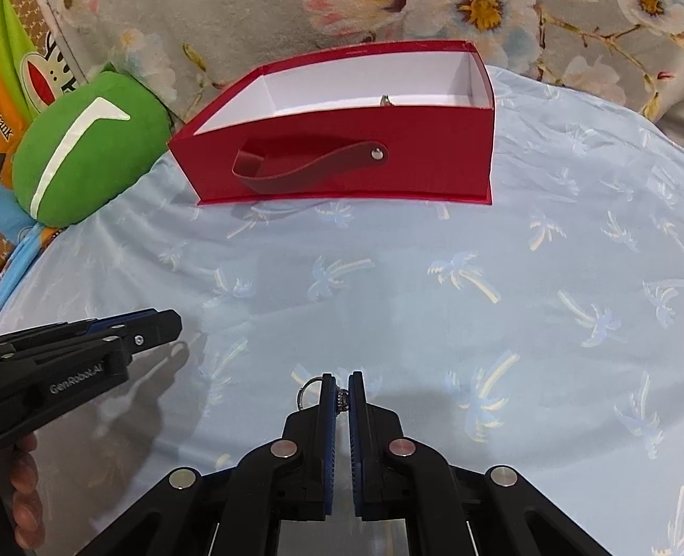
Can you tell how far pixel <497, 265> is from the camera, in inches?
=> 8.5 inches
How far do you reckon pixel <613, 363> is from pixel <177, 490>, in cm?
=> 22.3 centimetres
